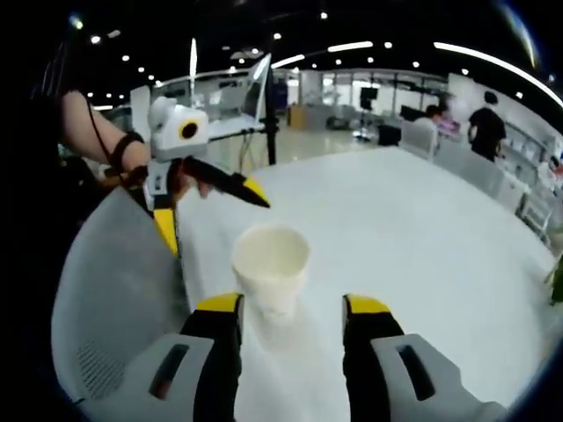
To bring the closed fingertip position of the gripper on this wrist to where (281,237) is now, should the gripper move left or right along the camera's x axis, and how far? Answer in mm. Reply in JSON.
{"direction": "left", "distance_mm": 21}

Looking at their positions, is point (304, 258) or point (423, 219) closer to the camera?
point (304, 258)

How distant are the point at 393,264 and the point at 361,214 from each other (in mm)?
155

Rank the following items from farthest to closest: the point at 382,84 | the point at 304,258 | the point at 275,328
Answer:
the point at 382,84
the point at 275,328
the point at 304,258

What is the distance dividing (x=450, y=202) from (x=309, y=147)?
3785 millimetres

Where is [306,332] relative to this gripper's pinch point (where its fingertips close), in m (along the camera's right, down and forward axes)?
(0.008, 0.094, 0.074)

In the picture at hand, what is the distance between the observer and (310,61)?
179.46 inches

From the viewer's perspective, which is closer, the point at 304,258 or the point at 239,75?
the point at 304,258

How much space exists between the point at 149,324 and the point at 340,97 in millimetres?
6488

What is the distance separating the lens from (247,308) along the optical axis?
23.0 centimetres

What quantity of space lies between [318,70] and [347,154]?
5.94 m

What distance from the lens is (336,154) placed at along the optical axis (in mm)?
782

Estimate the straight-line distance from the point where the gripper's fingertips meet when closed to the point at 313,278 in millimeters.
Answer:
154

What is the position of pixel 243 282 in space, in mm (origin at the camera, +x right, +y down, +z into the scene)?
(-41, 59, 150)

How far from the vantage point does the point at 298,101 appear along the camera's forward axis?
535.3 cm

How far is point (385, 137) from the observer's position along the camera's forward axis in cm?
388.5

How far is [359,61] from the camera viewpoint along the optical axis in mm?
4153

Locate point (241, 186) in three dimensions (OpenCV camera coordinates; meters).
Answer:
(-0.066, -0.036, 0.241)

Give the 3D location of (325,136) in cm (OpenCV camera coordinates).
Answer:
(96.6, -215.3, 482.3)

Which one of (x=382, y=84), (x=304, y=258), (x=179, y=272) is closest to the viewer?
(x=304, y=258)

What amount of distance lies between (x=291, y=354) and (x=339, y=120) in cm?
594.7

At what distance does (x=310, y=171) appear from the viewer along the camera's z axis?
2.002 ft

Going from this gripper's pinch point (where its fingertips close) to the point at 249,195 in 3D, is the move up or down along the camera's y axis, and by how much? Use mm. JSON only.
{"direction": "up", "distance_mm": 80}

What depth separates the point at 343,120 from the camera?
16.922 feet

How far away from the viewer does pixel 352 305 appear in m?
0.09

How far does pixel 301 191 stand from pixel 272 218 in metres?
0.14

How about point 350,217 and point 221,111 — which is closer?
point 350,217
